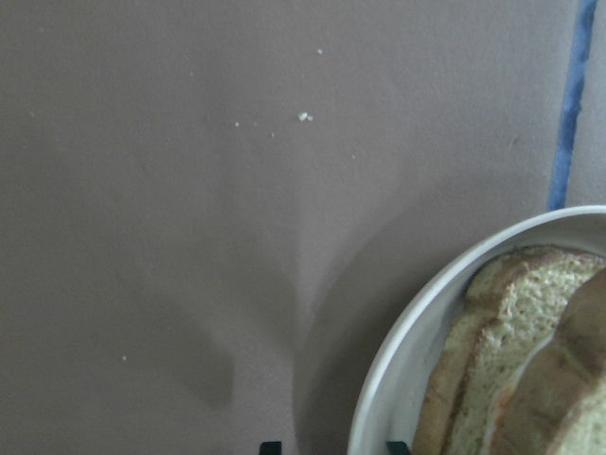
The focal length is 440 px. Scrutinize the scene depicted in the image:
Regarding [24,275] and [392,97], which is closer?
[24,275]

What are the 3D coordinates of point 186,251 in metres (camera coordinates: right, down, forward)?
(-0.043, 0.008, 0.160)

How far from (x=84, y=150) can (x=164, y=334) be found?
7.0cm

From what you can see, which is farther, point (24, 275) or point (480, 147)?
point (480, 147)

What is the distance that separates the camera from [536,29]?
0.609ft

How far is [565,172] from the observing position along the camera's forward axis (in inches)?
7.91

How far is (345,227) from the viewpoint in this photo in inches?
6.92

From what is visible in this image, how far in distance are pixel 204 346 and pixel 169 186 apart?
0.062 meters

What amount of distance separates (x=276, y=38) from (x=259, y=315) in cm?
10.3

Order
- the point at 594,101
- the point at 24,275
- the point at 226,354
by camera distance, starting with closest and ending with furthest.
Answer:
the point at 24,275 → the point at 226,354 → the point at 594,101

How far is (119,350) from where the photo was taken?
0.159 meters

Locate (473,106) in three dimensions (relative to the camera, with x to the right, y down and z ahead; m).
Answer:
(0.071, -0.051, 0.183)

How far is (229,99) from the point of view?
0.513 ft

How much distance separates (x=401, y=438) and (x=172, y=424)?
0.091 m

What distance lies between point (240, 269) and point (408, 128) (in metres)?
0.087

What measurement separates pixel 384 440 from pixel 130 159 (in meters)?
0.145

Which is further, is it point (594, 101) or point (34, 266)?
point (594, 101)

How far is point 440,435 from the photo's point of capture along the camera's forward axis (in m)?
0.168

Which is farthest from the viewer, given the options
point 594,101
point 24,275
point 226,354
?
point 594,101

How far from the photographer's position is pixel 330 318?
180 millimetres

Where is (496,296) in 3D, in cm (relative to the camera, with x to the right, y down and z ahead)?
(7.4, 2.5, 16.9)

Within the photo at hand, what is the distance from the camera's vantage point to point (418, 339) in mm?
178

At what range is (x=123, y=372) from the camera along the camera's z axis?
0.528ft
